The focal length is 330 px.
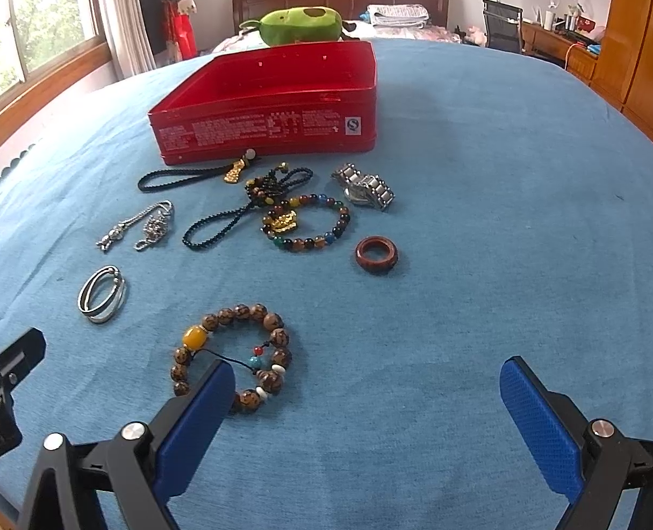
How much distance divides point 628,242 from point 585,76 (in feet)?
7.16

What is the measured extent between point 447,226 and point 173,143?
0.30 meters

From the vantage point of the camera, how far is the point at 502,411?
15.6 cm

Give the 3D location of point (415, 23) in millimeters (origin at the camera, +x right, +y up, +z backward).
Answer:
(584, 1765, -1871)

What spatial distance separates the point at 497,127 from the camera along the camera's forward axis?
35.1 centimetres

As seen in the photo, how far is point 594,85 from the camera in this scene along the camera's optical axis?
4.399ft

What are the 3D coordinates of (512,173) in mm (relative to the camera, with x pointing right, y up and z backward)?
(187, 95, -288)

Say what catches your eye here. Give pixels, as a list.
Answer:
- wooden bead bracelet [233, 356]

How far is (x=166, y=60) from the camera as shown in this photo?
6.398ft

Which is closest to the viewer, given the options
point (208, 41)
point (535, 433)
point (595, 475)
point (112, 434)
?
point (595, 475)

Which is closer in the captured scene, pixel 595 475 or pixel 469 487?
pixel 595 475

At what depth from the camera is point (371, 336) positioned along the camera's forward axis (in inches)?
7.69

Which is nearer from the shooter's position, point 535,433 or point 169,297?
point 535,433

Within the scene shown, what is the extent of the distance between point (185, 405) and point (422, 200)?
242 millimetres

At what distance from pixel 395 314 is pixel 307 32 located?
64.6 cm

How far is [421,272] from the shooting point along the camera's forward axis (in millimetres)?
221

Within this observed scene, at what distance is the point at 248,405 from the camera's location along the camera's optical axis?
0.17 metres

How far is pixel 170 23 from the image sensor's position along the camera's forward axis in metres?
1.75
